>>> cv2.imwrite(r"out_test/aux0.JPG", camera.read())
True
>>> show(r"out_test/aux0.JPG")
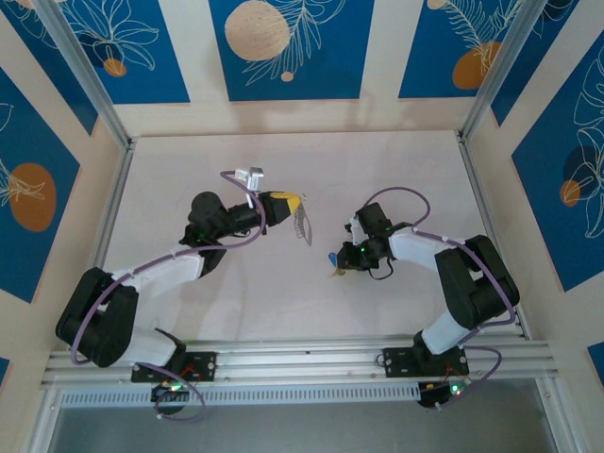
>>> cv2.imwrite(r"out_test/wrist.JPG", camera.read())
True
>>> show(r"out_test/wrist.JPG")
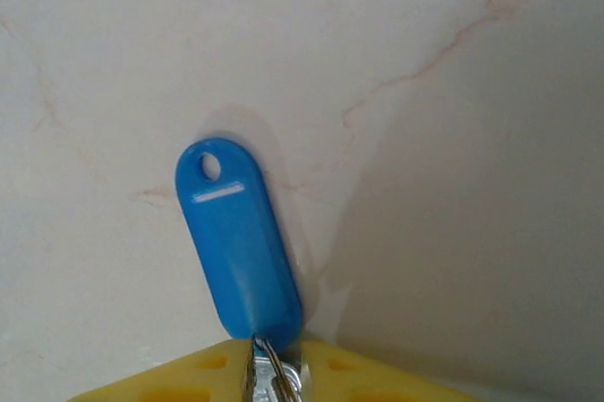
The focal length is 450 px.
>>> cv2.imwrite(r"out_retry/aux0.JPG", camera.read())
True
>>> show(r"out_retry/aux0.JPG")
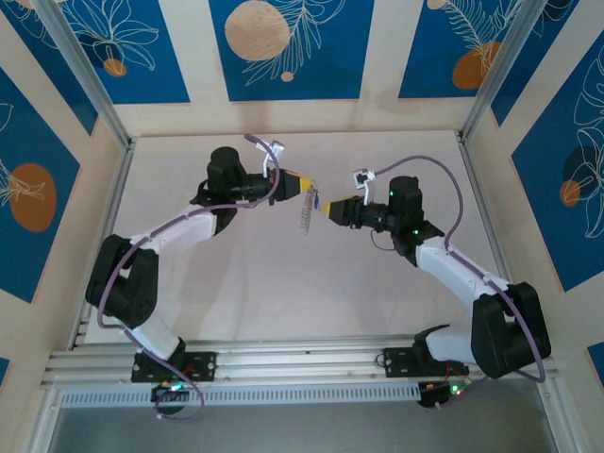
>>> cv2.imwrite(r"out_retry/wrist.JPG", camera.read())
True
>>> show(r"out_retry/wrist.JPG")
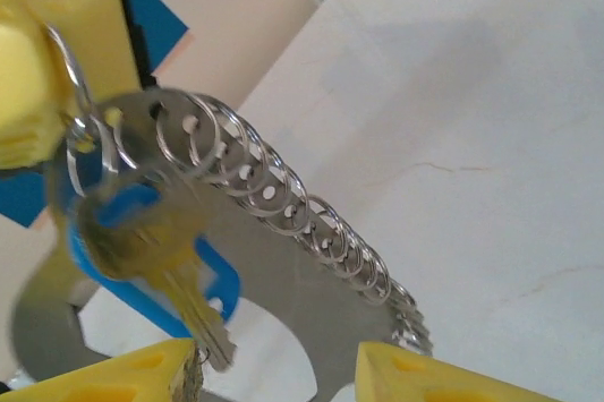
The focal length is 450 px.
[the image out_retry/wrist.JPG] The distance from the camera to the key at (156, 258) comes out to 11 cm.
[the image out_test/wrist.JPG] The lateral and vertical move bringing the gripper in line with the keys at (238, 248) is 1 cm left and 2 cm up.
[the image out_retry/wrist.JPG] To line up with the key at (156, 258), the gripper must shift left.
